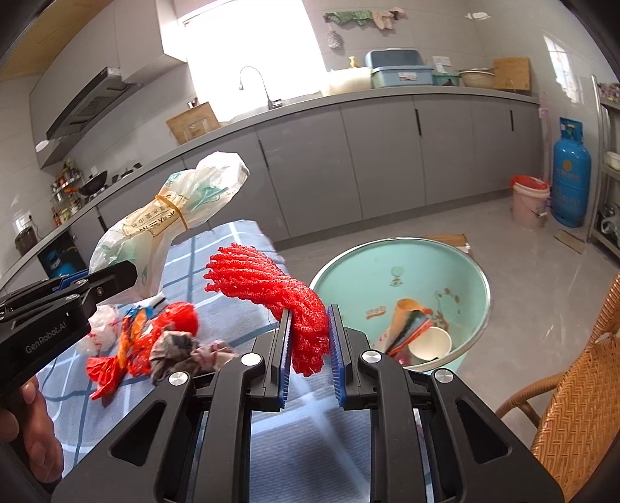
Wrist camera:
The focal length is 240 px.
Prompt: Please tell me the depth of the spot at [492, 120] as seen from the camera.
Options: 145in | 38in | 74in
Response: 38in

Prompt: how far away is the spot at [252, 201] from the camera in this shot
Options: 49in | 31in | 20in
Response: 49in

Prompt: How far are the spot at [227, 359] and the spot at [252, 201] from each other?
Options: 44in | 22in
Response: 44in

Prompt: Is the spot at [179, 82] at a shallower depth than the spot at [227, 359]?
Options: Yes | No
Response: No

Prompt: Determine whether the spot at [340, 221] is positioned at a distance of less than 23in from the camera.
Options: Yes | No
Response: No

